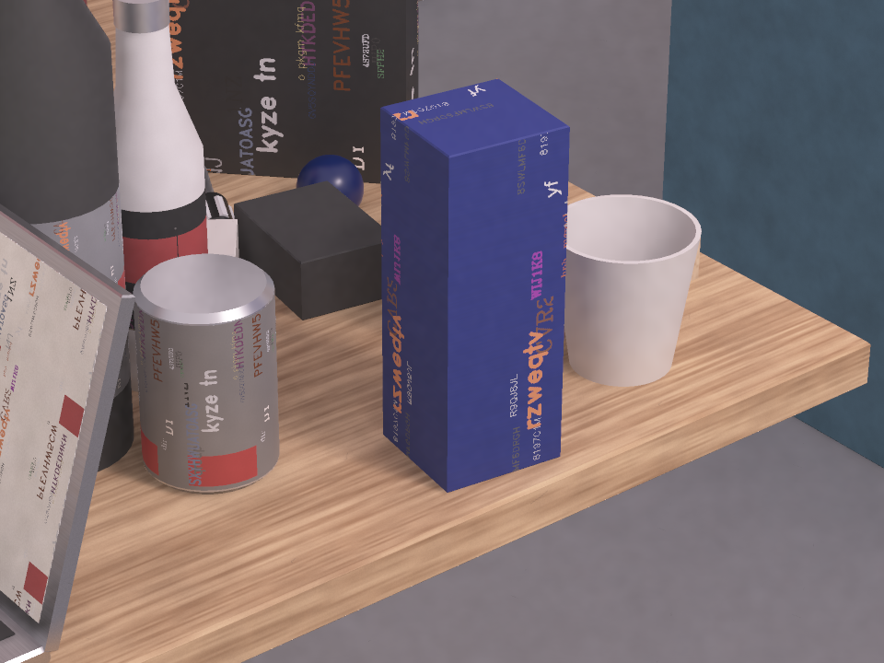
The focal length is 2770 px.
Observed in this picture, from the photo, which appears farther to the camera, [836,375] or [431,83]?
[431,83]

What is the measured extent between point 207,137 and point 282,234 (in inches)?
6.79

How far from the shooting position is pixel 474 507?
4.801 feet

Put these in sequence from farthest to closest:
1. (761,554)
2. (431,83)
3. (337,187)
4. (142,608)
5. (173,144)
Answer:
(431,83) → (761,554) → (337,187) → (173,144) → (142,608)

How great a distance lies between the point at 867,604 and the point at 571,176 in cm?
102.8

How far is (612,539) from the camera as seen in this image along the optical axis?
2950mm

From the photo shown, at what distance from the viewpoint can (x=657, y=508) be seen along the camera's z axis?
3.002 meters

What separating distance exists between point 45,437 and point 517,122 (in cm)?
29.0

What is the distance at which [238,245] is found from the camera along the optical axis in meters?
1.696

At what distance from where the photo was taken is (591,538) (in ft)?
9.683

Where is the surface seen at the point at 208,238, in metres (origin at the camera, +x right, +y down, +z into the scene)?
(-0.140, -0.055, 1.658)

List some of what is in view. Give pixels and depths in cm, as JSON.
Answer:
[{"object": "box", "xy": [473, 281], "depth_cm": 142.1}]

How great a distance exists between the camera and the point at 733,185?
3.124 metres

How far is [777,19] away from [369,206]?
1.304 m

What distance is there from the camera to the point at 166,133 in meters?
1.497

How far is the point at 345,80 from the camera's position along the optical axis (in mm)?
1765

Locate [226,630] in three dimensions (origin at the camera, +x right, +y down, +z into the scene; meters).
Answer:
(-0.107, 0.148, 1.374)

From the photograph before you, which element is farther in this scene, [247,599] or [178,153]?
[178,153]
